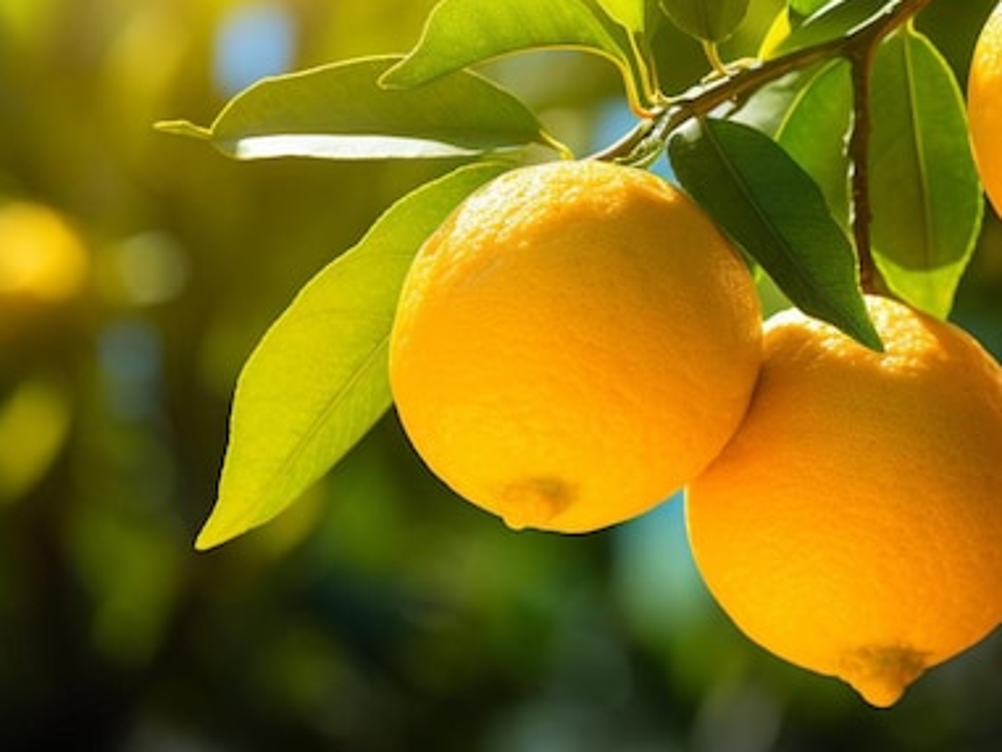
(1) What's the z-distance of the green leaf near (366, 117) from the camera? Use cm. Digits only.
Solution: 58.7
(2) how far apart the sunlit leaf near (324, 364) and the ripe lemon near (871, 503)
Use cm. Digits only.
Solution: 11.0
(3) Tell me the distance from the viewpoint to the sunlit leaf near (324, 364). Use cm. Digits only.
Solution: 58.1
